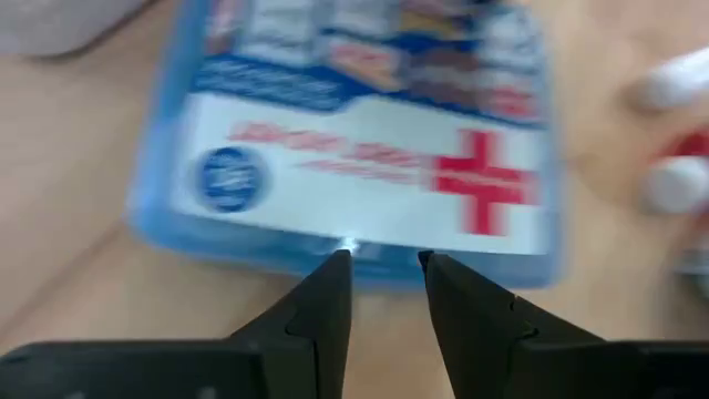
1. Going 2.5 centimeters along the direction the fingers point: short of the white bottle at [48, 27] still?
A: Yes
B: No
A: Yes
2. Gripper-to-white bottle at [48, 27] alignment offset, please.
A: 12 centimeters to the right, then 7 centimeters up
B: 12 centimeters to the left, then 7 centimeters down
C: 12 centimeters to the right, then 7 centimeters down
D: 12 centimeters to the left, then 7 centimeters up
D: 12 centimeters to the left, then 7 centimeters up
